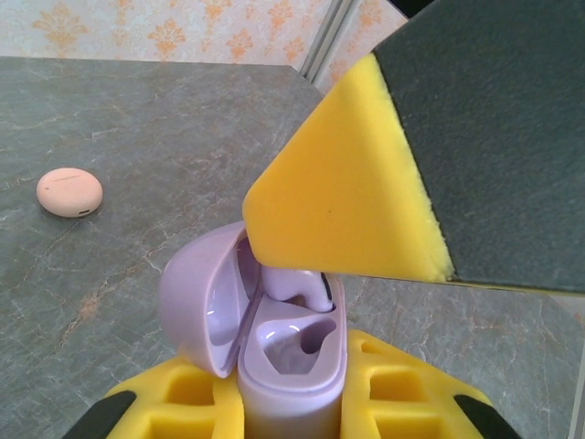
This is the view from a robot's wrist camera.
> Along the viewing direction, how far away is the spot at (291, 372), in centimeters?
about 6.8 centimeters
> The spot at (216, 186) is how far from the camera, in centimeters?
about 41.2 centimeters
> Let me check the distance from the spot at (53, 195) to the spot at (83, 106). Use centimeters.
about 16.7 centimeters
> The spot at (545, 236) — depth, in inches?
about 1.7 inches
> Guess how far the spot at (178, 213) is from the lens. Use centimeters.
about 36.2 centimeters
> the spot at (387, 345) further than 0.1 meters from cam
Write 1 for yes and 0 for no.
0
